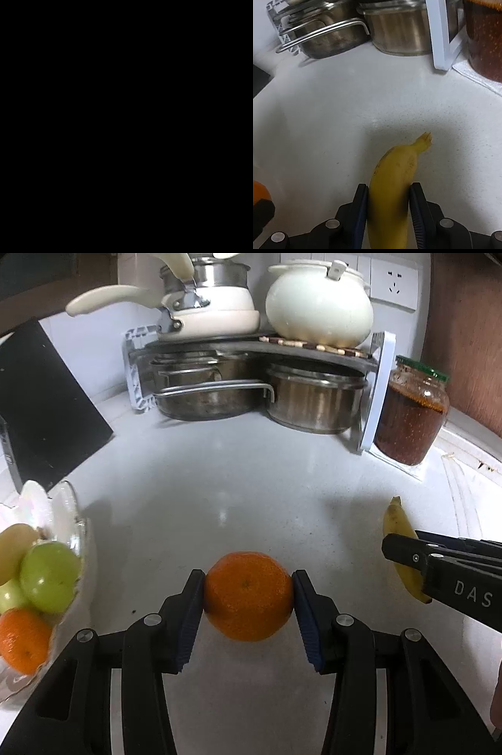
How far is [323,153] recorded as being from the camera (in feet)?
0.631

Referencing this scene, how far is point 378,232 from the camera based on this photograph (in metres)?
0.097

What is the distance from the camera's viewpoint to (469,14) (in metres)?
0.160

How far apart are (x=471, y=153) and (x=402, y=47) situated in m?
0.191

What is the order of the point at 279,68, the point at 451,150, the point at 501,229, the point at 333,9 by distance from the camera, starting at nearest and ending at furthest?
the point at 501,229, the point at 451,150, the point at 333,9, the point at 279,68

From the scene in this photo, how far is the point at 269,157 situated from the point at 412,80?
21.6cm

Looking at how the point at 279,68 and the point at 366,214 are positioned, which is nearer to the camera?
the point at 366,214

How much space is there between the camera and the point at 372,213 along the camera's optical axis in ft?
0.340

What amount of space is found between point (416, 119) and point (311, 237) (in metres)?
0.151

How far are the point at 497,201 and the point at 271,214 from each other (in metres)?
0.183

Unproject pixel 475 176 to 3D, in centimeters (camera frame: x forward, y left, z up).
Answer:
(13.3, -8.1, -4.2)

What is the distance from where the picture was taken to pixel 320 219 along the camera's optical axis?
14.4 centimetres

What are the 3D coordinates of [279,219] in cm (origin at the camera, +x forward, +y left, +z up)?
(15.2, 10.2, -9.4)

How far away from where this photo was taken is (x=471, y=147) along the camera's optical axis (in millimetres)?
151

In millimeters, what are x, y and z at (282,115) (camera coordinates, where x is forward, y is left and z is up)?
(267, 152, 16)

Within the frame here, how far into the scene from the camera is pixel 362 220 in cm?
8.9

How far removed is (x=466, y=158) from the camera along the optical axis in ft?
0.478

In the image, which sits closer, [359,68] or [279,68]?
[359,68]

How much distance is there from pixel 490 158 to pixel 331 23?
322 millimetres

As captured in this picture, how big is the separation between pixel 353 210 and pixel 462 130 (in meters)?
0.129

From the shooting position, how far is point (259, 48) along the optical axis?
15.74 inches

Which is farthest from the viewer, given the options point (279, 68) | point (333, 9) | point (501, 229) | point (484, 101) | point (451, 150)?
point (279, 68)

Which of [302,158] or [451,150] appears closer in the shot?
[451,150]
